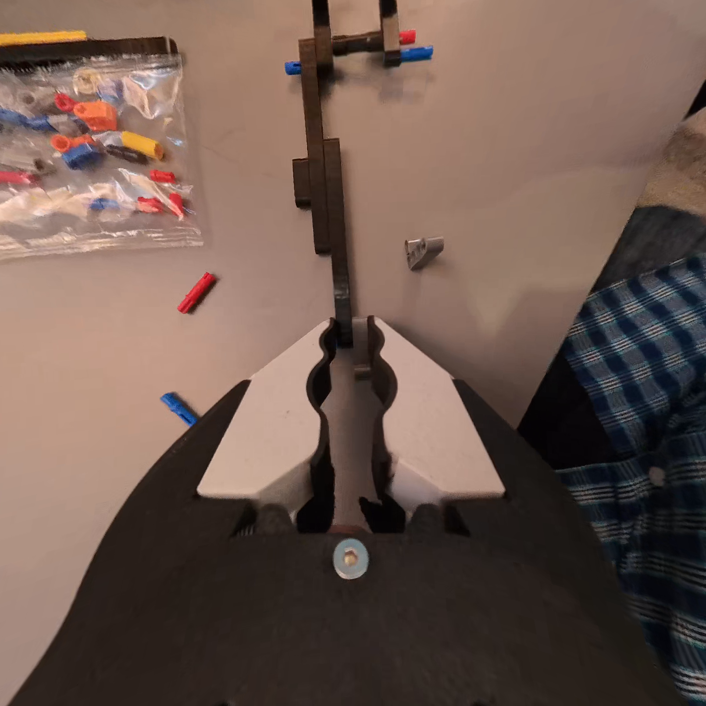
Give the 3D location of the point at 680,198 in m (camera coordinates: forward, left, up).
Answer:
(0.924, -1.023, 0.483)

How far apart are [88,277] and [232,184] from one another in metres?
0.085

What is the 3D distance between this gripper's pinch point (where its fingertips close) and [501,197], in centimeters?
10.6

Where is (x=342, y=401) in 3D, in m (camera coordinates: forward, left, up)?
(0.155, 0.006, -0.026)

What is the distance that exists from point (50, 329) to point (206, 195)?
10.1 centimetres

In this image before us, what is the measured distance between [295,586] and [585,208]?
215 mm

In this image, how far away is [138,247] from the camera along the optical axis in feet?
0.484

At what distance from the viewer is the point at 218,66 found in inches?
5.91

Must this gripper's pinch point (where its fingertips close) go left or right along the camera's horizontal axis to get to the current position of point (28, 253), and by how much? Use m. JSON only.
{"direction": "left", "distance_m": 0.156}

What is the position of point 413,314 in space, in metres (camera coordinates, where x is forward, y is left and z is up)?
(0.158, -0.032, 0.021)

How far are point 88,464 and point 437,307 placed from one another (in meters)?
0.193

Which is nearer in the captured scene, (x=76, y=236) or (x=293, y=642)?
(x=293, y=642)

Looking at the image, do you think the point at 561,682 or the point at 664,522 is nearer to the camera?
the point at 561,682

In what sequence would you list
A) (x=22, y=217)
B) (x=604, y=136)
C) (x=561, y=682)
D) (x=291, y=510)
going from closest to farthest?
(x=561, y=682), (x=291, y=510), (x=22, y=217), (x=604, y=136)

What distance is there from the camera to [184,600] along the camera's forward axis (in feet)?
0.146

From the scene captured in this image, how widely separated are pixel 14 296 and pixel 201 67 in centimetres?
14.6

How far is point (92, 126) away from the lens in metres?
0.143

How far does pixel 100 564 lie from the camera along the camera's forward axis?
2.05 inches

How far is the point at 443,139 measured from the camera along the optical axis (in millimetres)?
158

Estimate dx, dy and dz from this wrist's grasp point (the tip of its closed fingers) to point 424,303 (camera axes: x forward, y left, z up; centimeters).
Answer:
(0.7, -3.8, 1.1)

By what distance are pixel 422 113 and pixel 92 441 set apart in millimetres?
238

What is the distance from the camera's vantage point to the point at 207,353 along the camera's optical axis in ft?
0.493

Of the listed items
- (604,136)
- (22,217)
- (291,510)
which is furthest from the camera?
(604,136)

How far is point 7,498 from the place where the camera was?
143mm

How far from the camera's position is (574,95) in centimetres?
16.2

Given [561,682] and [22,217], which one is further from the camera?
[22,217]

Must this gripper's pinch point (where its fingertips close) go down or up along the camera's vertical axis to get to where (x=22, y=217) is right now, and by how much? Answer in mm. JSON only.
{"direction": "up", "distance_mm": 49}
